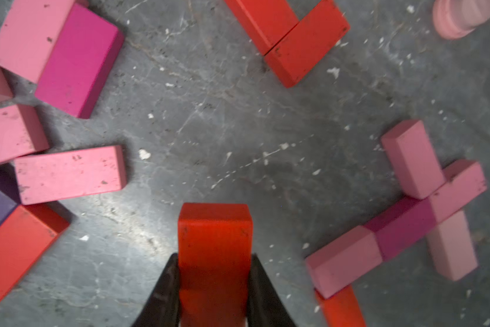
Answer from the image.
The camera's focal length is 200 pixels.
[request] Would you mind estimating how wide the red block at <293, 57> is?
Options: 30 mm | 20 mm
[reply] 30 mm
[request] From the image, estimate how long the red block at <293, 57> really is.
Options: 64 mm | 30 mm
[reply] 64 mm
[request] The red block at <293, 57> or the light pink block at <65, 175>, which one's closer?
Options: the light pink block | the red block
[reply] the light pink block
